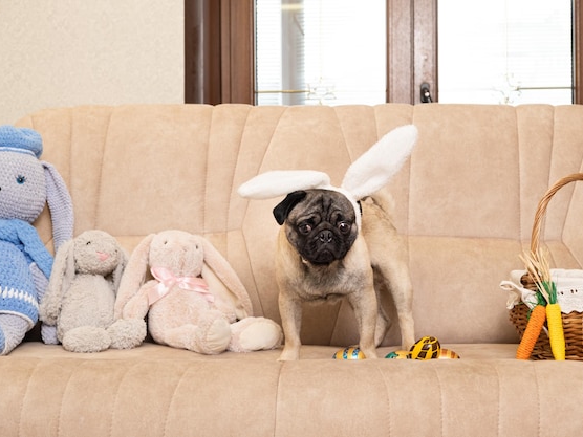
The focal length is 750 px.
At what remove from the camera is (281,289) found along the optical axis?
160cm

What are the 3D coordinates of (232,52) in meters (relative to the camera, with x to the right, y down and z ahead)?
(-0.26, -0.72, 3.24)

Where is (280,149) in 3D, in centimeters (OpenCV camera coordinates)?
(-3, -19, 202)

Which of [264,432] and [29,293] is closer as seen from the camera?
[264,432]

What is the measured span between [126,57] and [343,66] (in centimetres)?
94

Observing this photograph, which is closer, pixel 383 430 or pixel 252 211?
pixel 383 430

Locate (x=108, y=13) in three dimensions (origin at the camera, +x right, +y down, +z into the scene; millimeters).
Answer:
(-704, -790, 2893)

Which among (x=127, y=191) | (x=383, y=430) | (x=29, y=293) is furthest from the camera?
(x=127, y=191)

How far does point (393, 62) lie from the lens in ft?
10.4

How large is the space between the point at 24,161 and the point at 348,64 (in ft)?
5.76

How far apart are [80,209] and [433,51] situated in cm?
176

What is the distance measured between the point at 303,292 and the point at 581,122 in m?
1.02

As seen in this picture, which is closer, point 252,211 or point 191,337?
point 191,337

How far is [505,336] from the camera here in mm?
1862

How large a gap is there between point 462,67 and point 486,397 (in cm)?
232

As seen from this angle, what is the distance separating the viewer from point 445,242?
1.95 metres

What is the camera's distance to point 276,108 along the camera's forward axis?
2.12m

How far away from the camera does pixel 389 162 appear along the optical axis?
1.52 metres

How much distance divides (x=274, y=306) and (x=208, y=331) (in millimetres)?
329

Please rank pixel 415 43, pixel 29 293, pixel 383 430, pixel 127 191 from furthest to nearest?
pixel 415 43
pixel 127 191
pixel 29 293
pixel 383 430

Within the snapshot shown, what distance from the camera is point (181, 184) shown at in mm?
2016

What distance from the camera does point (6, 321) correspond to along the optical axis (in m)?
1.63

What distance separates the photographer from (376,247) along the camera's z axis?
1666 millimetres
